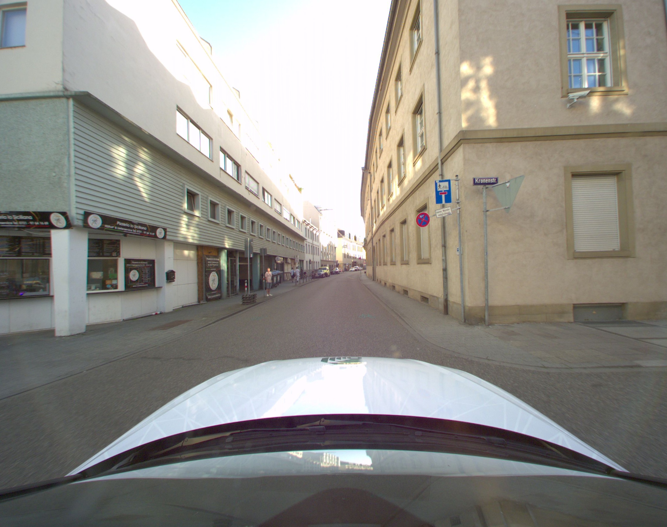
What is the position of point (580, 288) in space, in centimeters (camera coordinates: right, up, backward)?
(630, -68, -650)

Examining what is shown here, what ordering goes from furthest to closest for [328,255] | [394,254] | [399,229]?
[328,255] > [394,254] > [399,229]

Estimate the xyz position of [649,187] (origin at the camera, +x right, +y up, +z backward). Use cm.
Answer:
(806, 189, -647)

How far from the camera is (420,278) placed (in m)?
10.4

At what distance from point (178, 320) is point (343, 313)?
18.1 ft

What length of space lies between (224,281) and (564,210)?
15528mm

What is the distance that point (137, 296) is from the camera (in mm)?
9131

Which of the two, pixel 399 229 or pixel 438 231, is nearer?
pixel 438 231

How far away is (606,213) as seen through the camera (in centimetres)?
668

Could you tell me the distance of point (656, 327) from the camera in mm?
5670

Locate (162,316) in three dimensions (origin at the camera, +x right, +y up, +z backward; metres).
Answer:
(-6.58, -2.01, -9.33)

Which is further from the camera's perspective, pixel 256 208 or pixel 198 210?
pixel 256 208

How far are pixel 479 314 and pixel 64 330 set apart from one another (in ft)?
36.1

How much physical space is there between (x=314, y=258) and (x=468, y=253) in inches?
1805

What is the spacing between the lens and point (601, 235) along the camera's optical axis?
263 inches

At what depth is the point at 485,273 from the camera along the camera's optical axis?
6.32 meters

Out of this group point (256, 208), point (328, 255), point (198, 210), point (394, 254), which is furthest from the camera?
point (328, 255)

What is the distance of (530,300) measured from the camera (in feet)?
21.4

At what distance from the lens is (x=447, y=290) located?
7791mm

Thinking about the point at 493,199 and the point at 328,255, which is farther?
the point at 328,255

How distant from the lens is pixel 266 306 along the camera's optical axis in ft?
36.1

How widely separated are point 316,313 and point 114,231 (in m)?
6.72

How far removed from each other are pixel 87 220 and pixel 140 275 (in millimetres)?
3088
